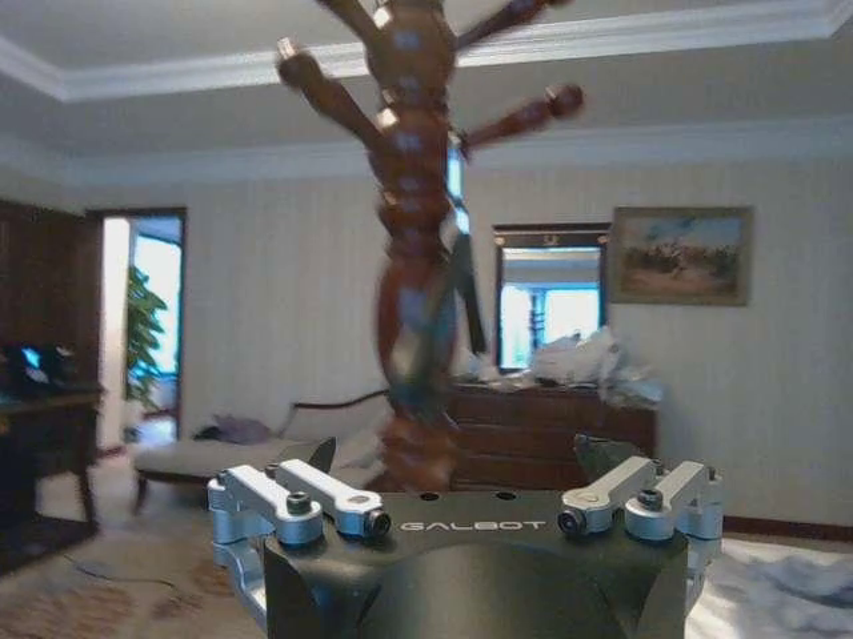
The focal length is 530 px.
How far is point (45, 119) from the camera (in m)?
3.363
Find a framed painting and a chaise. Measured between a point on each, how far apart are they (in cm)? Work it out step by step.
Framed painting: at (680, 257), depth ≈ 330.7 cm
Chaise: at (228, 454), depth ≈ 321.5 cm
Offset across the image ≈ 306.7 cm
Depth offset = 330.7 - 321.5 = 9.2 cm
Straight-line distance = √(offset across the image² + depth offset²) = √(306.7² + 9.2²) = 306.8 cm
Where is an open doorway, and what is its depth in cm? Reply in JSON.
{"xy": [144, 326], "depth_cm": 512.8}
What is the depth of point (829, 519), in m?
3.112
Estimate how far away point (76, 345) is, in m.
4.040
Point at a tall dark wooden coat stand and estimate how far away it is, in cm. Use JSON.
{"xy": [416, 254], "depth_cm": 48.2}
